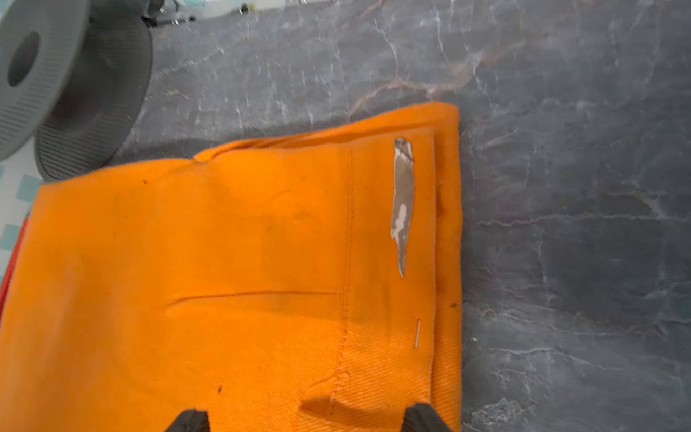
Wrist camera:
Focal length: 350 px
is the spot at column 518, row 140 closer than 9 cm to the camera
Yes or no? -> no
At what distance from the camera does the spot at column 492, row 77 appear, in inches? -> 8.7 in
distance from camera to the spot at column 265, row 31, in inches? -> 12.0 in
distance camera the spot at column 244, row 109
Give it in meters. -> 0.287 m
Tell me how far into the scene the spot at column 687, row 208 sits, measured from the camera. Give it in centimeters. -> 17.1 cm
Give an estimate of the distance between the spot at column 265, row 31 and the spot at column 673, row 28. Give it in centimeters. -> 26.0 cm
